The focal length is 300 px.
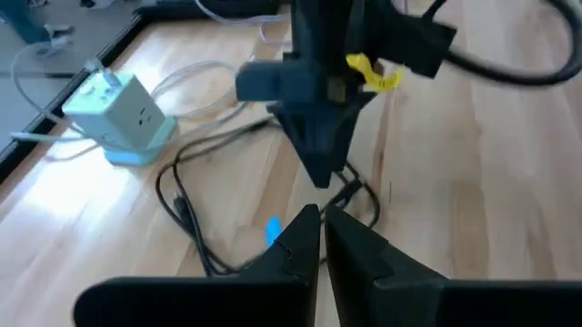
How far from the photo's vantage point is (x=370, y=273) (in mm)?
60

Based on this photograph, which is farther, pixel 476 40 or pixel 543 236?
pixel 476 40

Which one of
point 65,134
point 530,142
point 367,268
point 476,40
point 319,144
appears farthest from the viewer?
point 65,134

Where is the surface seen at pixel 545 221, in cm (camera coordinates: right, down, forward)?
(21.1, 4.7, 24.4)

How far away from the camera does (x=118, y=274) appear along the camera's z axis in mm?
286

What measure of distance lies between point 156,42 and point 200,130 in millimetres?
281

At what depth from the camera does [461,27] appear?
413 millimetres

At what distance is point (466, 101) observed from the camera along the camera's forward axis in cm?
33.5

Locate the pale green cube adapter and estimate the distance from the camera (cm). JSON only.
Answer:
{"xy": [123, 118], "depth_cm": 32.3}

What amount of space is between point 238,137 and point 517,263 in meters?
0.302

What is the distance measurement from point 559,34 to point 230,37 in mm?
472

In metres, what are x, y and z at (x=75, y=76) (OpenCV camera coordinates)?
(-0.364, -0.149, 0.489)

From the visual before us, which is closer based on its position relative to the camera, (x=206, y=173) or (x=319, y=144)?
(x=319, y=144)

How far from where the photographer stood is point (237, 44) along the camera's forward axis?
1.624ft

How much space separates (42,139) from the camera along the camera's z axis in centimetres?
39.8

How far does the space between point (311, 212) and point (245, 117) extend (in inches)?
12.03

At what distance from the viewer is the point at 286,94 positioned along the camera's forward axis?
0.153 metres

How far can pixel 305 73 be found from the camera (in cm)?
14.7
